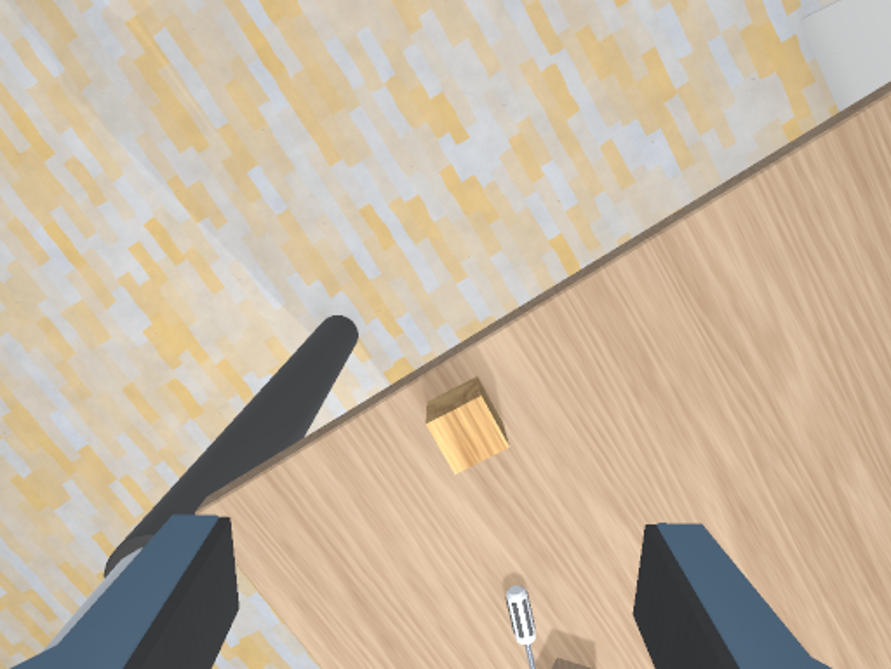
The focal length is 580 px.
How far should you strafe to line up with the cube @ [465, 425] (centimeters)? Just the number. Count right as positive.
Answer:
+1.6
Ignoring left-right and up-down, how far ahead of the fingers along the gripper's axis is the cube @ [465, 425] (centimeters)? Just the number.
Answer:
28.5
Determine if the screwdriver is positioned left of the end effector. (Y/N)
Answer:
N
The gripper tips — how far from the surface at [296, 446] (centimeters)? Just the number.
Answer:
39.3
